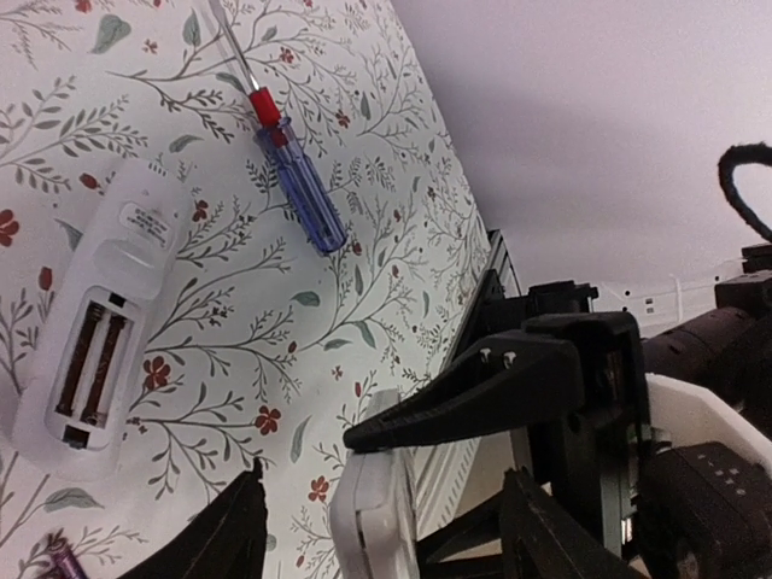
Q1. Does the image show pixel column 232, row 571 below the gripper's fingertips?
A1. Yes

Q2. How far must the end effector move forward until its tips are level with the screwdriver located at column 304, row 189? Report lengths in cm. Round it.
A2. 20 cm

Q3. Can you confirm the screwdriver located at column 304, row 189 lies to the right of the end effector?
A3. No

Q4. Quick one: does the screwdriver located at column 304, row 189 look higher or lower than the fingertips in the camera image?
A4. Higher

